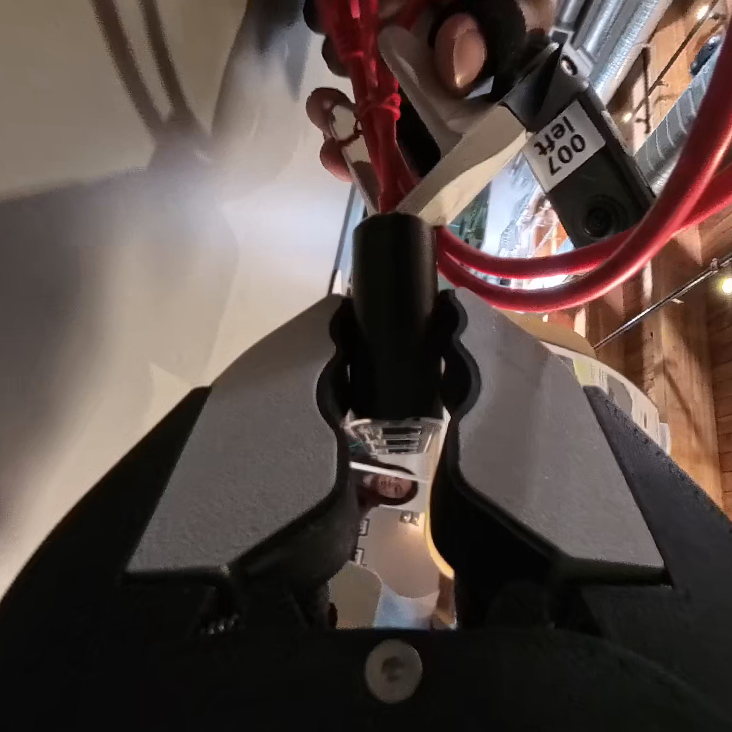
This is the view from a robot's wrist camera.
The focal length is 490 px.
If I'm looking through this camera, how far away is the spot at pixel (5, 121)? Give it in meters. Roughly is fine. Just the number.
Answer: 0.07
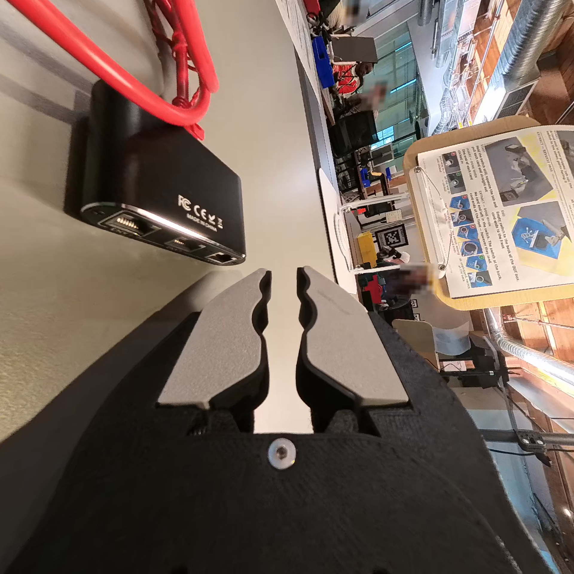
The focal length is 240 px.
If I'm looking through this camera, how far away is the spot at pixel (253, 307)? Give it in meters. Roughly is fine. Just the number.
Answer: 0.10
